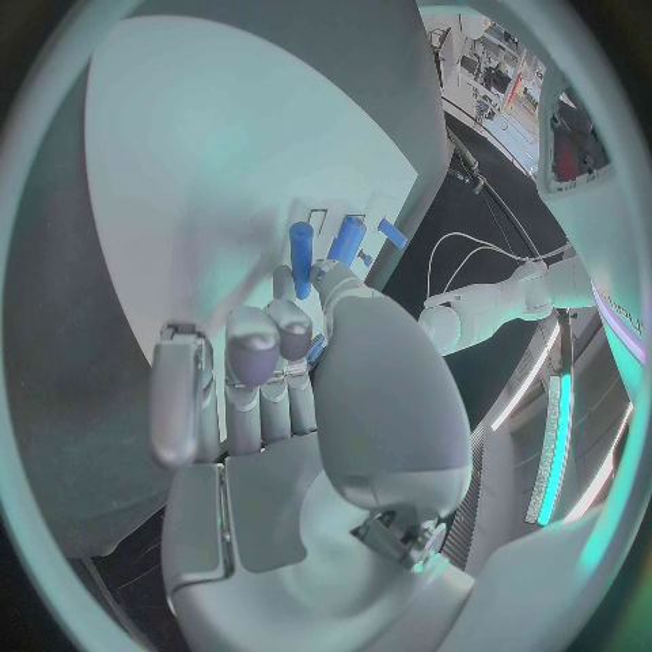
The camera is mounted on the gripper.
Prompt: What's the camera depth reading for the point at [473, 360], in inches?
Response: 33.5 inches

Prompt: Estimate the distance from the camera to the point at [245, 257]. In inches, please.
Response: 4.3 inches

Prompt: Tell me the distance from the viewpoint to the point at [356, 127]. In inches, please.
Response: 4.1 inches

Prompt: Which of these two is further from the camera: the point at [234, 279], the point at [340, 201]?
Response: The point at [340, 201]

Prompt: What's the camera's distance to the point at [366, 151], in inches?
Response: 5.1 inches

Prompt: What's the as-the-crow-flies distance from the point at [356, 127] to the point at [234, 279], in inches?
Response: 5.0 inches

